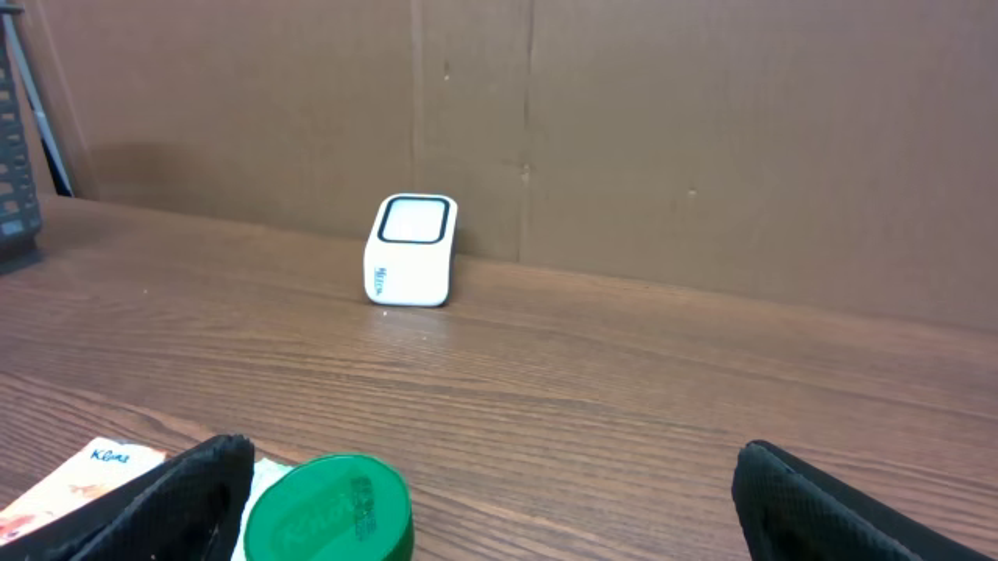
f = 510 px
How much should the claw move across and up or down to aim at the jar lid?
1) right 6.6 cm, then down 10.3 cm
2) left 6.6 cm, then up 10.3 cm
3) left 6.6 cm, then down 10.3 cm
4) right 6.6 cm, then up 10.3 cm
3

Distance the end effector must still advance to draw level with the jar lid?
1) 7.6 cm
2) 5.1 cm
1

